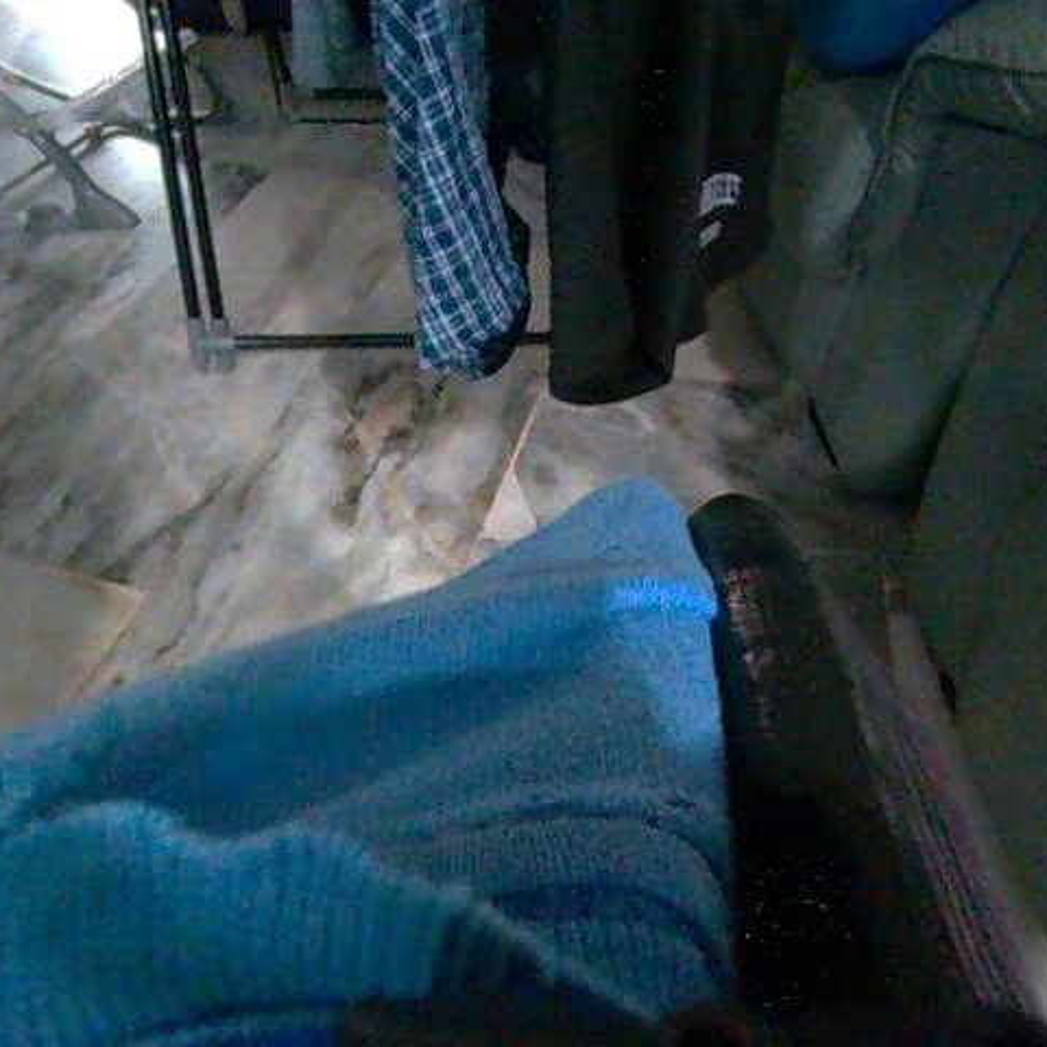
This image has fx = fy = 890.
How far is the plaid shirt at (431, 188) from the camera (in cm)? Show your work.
Actual span ≈ 6.2 cm
Endpoints: (397, 193), (494, 179)
Span in the image = √((494 - 397)² + (193 - 179)²) = 98 px
Distance from the camera = focal length × actual span / span in the image = 890 × 6.2 / 98 = 56.3 cm
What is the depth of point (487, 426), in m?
1.124
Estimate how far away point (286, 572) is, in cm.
94.9
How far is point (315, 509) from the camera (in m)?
1.009
